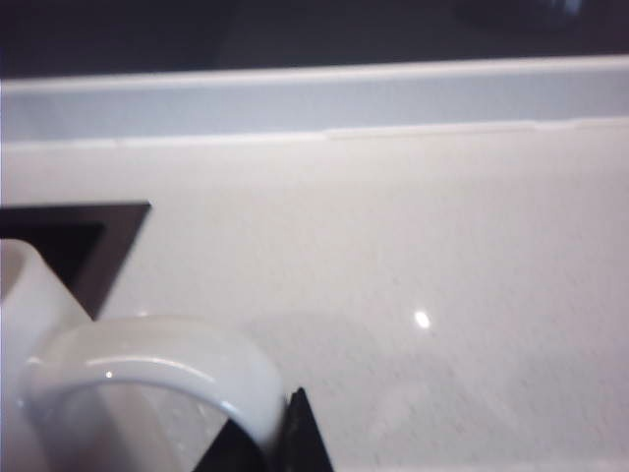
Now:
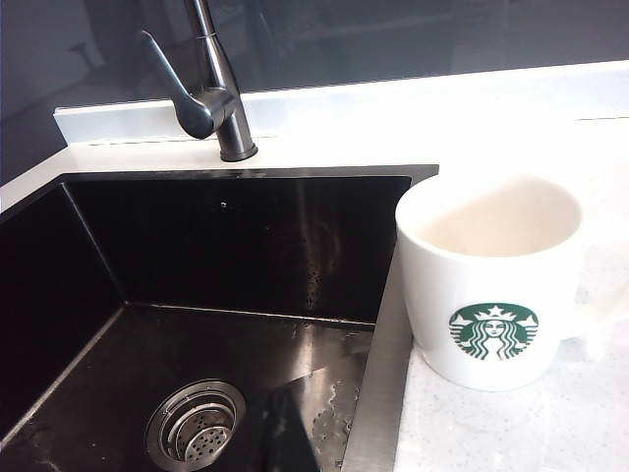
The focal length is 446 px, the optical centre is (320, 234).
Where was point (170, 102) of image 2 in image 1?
out of view
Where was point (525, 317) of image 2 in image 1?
out of view
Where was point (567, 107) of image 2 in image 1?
[321, 129]
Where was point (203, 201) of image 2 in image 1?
out of view
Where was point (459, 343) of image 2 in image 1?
out of view
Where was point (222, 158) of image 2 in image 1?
out of view
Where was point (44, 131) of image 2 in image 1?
out of view
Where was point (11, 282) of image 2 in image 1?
out of view
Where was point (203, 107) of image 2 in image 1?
out of view
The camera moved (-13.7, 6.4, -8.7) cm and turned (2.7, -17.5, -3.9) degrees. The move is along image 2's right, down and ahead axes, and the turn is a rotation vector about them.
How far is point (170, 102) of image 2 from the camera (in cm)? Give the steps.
In image 1: out of view, so can't triangulate
Depth by eye: about 62.1 cm
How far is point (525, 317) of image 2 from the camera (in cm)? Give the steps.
In image 1: out of view, so can't triangulate
Depth by eye: about 19.8 cm
